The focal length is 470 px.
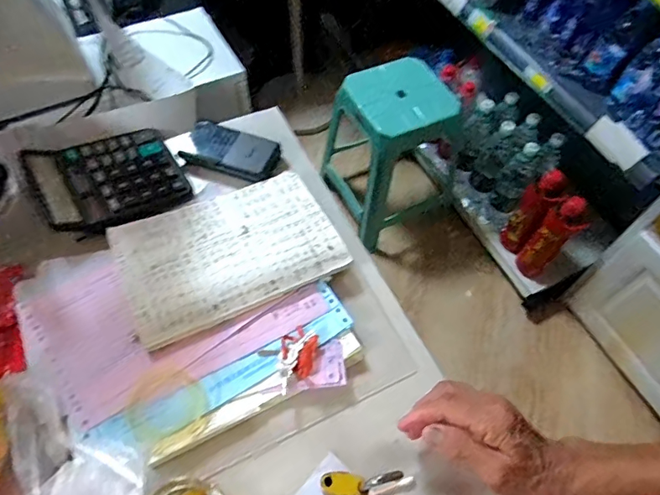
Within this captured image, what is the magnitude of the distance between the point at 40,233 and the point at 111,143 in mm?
126

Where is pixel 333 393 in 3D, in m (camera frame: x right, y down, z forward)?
(0.003, 0.129, 0.419)

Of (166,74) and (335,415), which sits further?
(166,74)

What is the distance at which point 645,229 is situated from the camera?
994 millimetres

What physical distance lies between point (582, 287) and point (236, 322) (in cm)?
111.2

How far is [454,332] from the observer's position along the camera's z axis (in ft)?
4.383

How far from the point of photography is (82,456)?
0.341m

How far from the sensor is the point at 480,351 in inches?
51.58

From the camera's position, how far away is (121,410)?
0.395m

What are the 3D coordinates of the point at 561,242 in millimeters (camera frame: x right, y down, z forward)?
(597, -14, 1192)

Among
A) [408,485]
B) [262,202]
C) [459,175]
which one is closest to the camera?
[408,485]

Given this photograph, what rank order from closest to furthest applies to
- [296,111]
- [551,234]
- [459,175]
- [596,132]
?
[596,132], [551,234], [459,175], [296,111]

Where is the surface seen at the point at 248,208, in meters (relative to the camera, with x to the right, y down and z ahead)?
(-0.085, -0.041, 0.501)

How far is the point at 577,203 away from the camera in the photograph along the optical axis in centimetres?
109.9

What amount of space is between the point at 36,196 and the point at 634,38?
41.31 inches

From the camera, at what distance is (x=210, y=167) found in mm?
547

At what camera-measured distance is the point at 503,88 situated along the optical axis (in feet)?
4.475

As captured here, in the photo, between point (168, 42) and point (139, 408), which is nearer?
point (139, 408)

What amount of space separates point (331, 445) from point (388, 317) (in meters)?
0.129

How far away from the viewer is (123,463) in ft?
1.103

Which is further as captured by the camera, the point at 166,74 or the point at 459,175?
the point at 459,175

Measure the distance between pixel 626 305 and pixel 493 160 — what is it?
0.502 metres

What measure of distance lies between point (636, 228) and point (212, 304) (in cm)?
100.1
